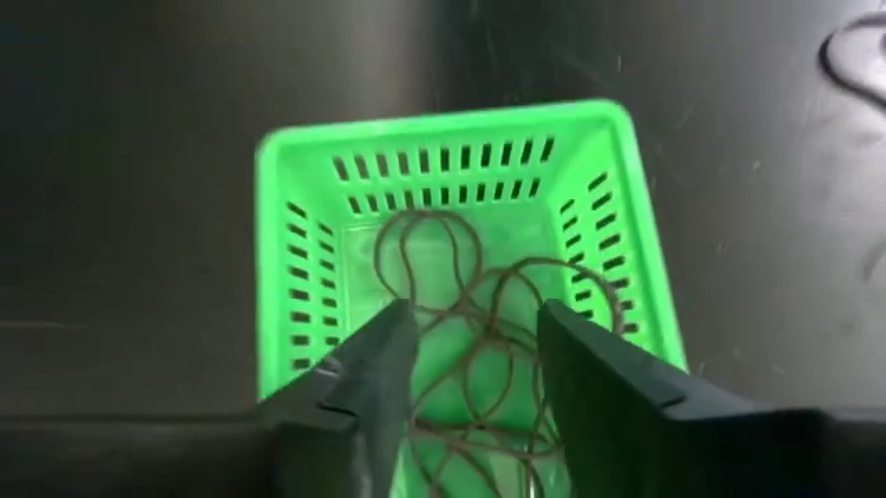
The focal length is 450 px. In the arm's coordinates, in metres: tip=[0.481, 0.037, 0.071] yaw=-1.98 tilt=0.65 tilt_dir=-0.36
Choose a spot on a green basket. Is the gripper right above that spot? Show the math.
Green basket: at (533, 168)
Going straight down, the gripper lands at: (476, 348)
Gap right in the picture ≈ 0.021 m
Gap up in the picture ≈ 0.062 m
Picture right, in the arm's axes = (cos(yaw), sin(yaw)) = (cos(-1.98), sin(-1.98)) = (-0.398, -0.917)
Picture up, in the arm's axes = (-sin(yaw), cos(yaw)) = (0.917, -0.398)
Move = gap right * picture right + gap up * picture up = 0.021 * (-0.398, -0.917) + 0.062 * (0.917, -0.398) = (0.048, -0.044) m
New position = tip + move = (0.481, 0.037) + (0.048, -0.044) = (0.529, -0.007) m
Distance to move = sqrt(0.048^2 + (-0.044)^2) = 0.065 m
Lined up (within 0.02 m)? 0.065 >= 0.02, so no
